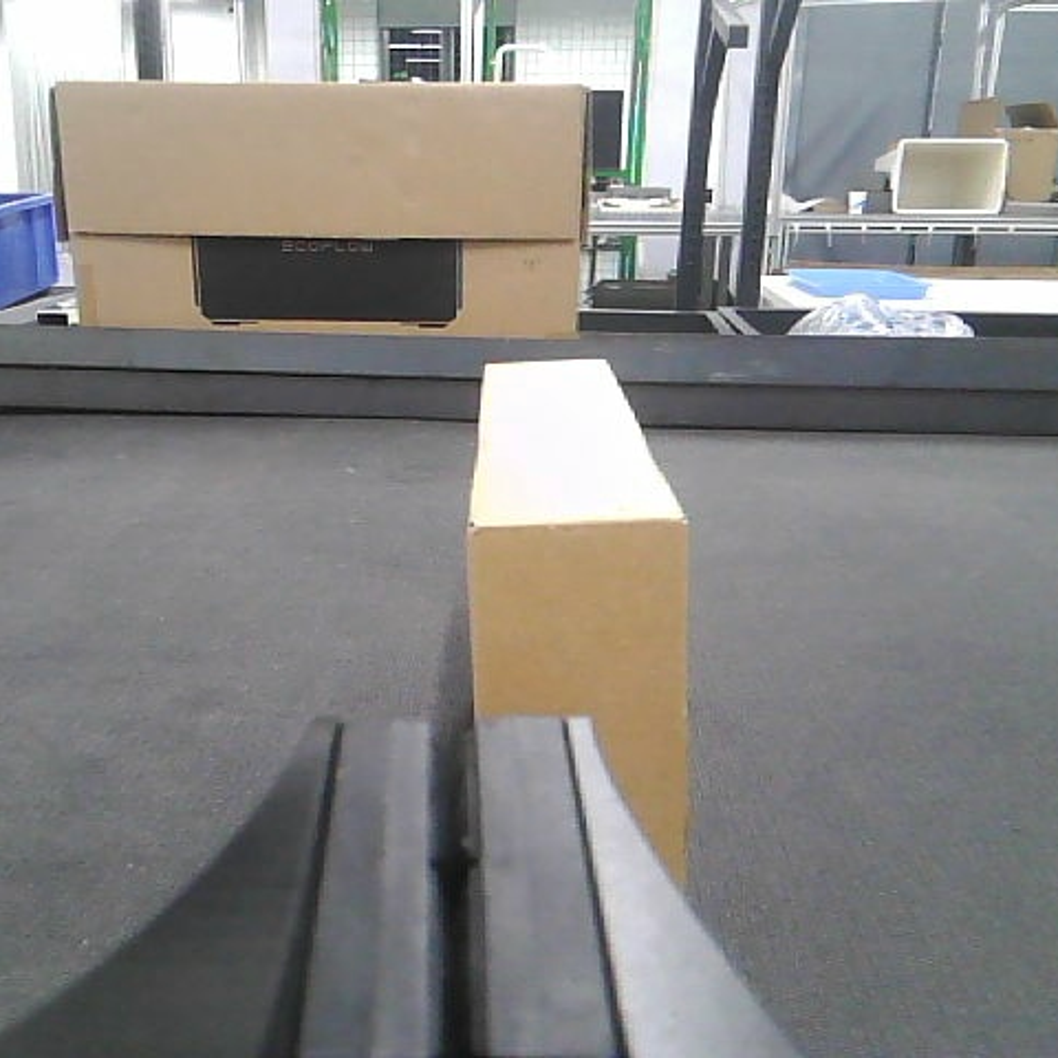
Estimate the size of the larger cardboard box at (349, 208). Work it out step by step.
Physical span ~ 45.5 cm
Edges: (67, 204), (583, 212)
Span in the image = sqrt((583 - 67)**2 + (212 - 204)**2) = 516 px
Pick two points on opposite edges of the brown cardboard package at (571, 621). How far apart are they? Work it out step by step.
Physical span ~ 5.4 cm
Edges: (470, 621), (686, 621)
Span in the image = 686 - 470 = 216 px
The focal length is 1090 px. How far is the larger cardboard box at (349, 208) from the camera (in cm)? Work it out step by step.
Distance = focal length * physical span / span in the image = 1090 * 45.5 / 516 = 96.1 cm
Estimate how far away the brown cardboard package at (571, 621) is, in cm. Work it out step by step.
Distance = focal length * physical span / span in the image = 1090 * 5.4 / 216 = 27.2 cm
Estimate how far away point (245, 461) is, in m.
0.863
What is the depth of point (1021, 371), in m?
0.929
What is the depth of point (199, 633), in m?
0.560
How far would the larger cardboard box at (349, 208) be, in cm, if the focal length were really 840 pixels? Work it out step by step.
Distance = focal length * physical span / span in the image = 840 * 45.5 / 516 = 74.1 cm
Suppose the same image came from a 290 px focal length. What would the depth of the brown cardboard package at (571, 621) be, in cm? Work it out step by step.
Distance = focal length * physical span / span in the image = 290 * 5.4 / 216 = 7.2 cm
